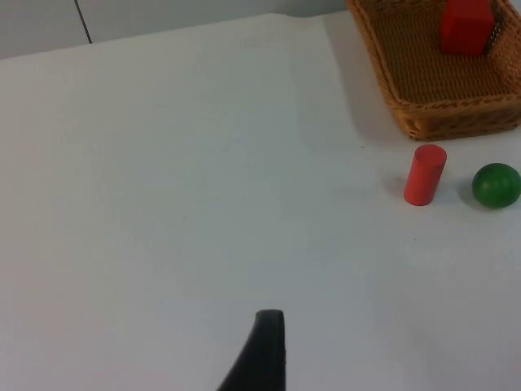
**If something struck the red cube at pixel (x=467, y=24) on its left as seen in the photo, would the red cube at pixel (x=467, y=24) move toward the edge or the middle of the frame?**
The edge.

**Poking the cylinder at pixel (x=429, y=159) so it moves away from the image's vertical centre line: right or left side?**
Left.

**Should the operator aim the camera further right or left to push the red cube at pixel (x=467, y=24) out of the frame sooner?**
Left.

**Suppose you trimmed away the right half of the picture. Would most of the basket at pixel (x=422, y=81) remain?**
No.

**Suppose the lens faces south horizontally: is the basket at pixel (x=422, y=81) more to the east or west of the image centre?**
West.

